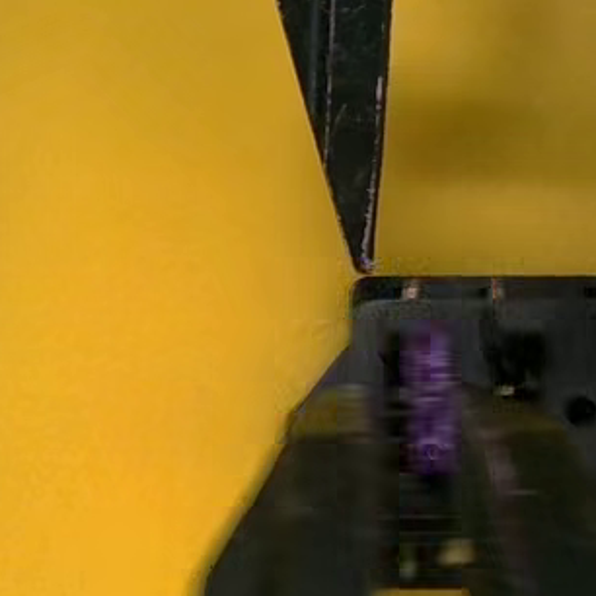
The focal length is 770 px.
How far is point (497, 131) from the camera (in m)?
0.142
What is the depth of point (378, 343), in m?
0.119
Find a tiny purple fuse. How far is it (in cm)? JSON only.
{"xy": [425, 349], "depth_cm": 11.7}
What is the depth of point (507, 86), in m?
0.145
